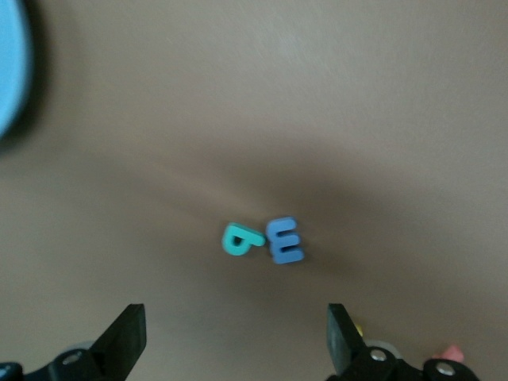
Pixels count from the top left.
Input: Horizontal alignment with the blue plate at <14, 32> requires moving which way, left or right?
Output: left
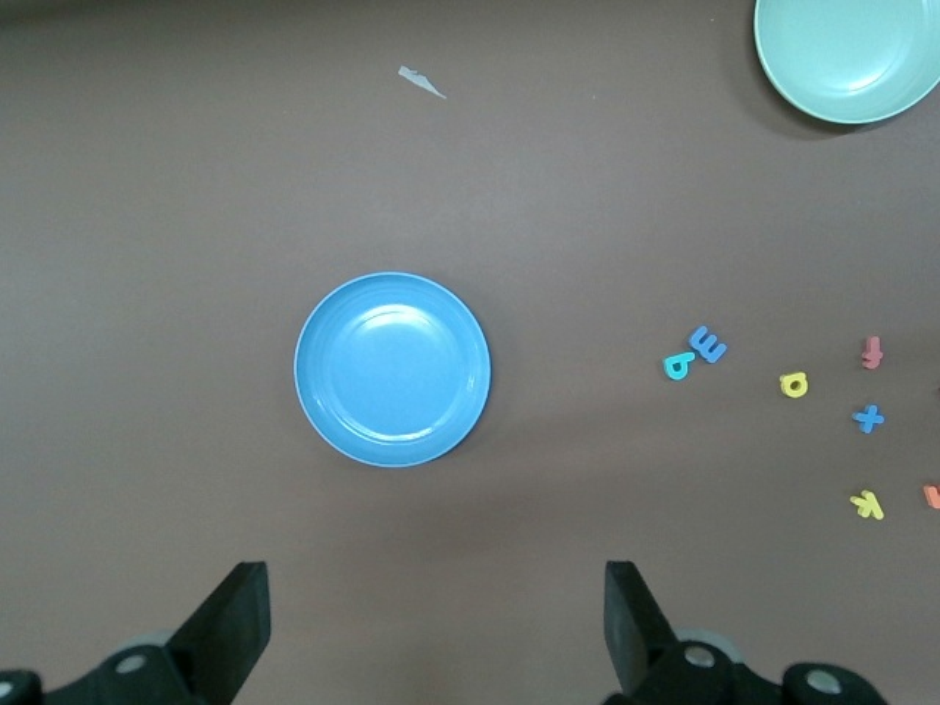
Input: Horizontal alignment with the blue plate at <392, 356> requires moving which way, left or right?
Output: left
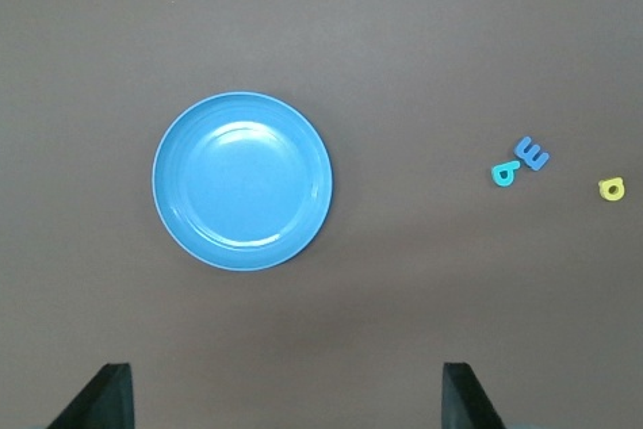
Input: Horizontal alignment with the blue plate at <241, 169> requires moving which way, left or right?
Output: left
